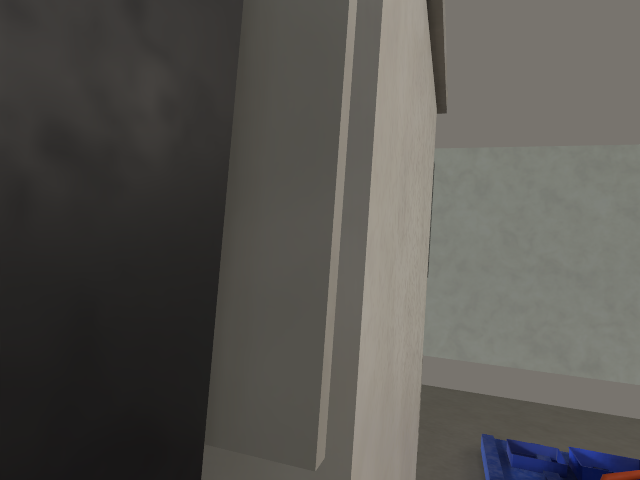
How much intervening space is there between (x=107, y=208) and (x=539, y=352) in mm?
8198

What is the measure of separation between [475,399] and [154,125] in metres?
5.807

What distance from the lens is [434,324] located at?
7.654m

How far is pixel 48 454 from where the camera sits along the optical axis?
0.136 m

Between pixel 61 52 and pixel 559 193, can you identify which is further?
pixel 559 193

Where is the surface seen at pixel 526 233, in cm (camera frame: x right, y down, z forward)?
(372.3, -11.7, 728.9)

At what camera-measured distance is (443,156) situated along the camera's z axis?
7850 millimetres

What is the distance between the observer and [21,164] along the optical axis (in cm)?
12.2

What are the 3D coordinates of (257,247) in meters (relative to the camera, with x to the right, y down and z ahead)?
(-0.043, 0.005, 0.279)

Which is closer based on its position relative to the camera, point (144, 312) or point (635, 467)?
point (144, 312)

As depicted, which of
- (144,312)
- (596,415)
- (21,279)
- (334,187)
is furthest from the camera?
(596,415)

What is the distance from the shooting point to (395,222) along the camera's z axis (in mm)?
893

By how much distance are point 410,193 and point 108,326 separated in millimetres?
1064

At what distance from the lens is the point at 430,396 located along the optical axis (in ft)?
16.956

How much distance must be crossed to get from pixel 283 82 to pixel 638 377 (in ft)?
28.005

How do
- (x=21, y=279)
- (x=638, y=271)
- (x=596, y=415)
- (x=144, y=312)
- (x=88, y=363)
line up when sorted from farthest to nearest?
1. (x=638, y=271)
2. (x=596, y=415)
3. (x=144, y=312)
4. (x=88, y=363)
5. (x=21, y=279)

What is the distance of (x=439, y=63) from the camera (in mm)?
1687

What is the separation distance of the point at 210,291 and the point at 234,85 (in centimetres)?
11.9

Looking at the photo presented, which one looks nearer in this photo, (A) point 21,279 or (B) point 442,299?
(A) point 21,279

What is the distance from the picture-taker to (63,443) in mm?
141

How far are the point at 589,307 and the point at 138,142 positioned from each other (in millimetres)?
8278

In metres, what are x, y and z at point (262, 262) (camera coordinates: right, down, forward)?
(-0.039, 0.015, 0.277)

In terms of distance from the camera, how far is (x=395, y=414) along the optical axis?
3.545 ft
